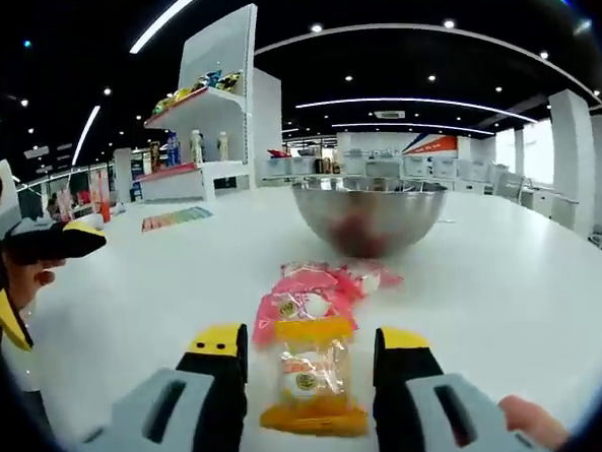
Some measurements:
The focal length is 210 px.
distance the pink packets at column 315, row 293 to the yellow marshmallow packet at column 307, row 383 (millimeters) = 77
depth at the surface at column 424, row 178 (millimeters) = 1988
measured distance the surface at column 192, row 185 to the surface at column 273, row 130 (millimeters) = 2752
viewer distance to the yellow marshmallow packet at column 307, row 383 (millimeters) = 88
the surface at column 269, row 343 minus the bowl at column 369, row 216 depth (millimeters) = -52
